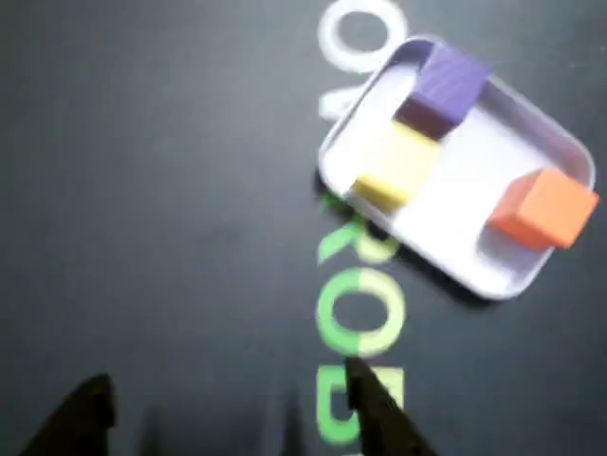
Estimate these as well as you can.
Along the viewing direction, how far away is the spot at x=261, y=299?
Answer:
Around 6.5in.
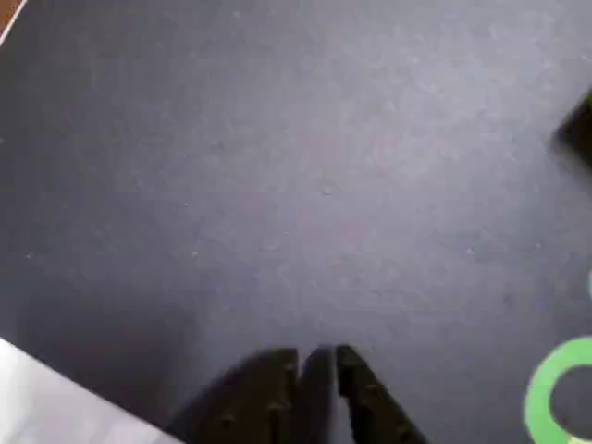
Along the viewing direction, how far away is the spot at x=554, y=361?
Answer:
Around 4.5in.
